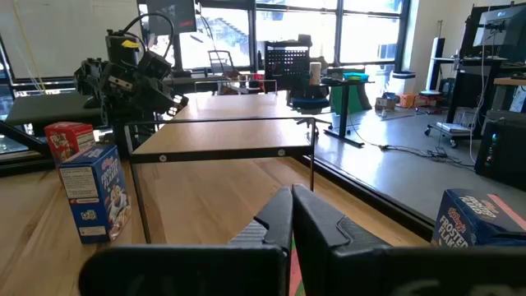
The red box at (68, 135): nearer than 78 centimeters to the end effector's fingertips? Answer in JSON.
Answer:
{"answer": true}
